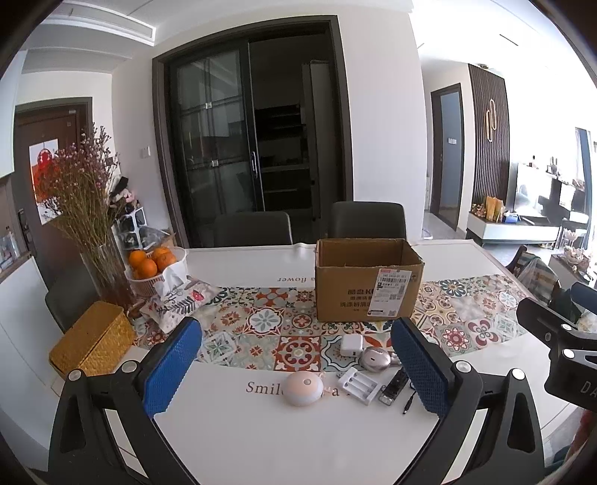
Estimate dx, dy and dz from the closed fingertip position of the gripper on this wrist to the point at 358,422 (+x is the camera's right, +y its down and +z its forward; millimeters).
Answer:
(103, 245, 165)

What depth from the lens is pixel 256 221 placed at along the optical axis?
99.5cm

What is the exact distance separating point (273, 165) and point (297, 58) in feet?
5.783

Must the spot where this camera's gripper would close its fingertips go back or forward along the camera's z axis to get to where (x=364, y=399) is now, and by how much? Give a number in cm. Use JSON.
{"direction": "forward", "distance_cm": 19.8}

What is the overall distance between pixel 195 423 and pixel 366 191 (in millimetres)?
1668

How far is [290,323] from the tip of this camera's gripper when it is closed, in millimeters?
427

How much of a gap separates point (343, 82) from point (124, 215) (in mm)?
2061

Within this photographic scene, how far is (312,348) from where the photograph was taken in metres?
0.462

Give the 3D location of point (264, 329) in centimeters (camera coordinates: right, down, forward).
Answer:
(-7.4, 18.0, 52.2)

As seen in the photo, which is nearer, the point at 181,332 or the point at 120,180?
the point at 181,332

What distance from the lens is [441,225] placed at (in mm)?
2932

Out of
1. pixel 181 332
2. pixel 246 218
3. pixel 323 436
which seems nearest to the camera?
pixel 181 332

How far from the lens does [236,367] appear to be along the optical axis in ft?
1.386

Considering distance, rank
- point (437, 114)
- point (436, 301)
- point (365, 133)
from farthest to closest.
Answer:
point (437, 114)
point (365, 133)
point (436, 301)

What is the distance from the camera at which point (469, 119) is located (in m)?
1.843

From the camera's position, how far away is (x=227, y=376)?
401mm

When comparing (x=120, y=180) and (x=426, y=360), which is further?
(x=120, y=180)

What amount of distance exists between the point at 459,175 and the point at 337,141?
2.824m

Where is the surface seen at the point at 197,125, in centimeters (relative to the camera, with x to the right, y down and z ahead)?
(-81.6, -106.2, 156.2)

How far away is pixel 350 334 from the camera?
0.447m

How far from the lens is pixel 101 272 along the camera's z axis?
1.587ft

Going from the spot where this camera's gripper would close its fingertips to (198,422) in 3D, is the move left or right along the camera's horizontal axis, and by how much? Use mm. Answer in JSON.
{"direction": "left", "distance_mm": 175}

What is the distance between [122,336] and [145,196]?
5.889 ft

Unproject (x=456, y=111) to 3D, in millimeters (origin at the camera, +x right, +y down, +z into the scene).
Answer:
(2511, -2227, 2417)

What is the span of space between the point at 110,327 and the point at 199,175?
1.657m

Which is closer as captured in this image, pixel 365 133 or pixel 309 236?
pixel 365 133

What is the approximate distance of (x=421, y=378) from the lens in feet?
0.237
